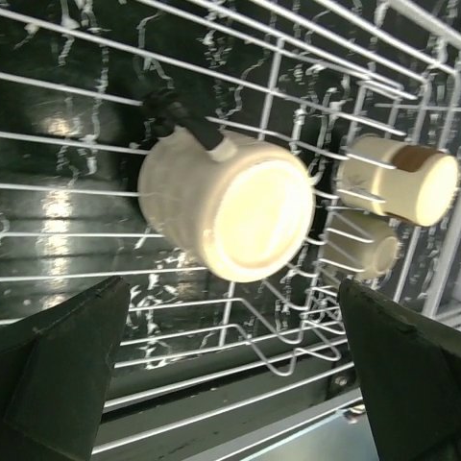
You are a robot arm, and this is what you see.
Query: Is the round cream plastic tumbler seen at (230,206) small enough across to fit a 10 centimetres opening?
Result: Yes.
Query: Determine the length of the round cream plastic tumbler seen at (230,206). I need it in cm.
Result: 11.6 centimetres.
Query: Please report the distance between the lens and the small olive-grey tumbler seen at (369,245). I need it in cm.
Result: 35.2 centimetres.
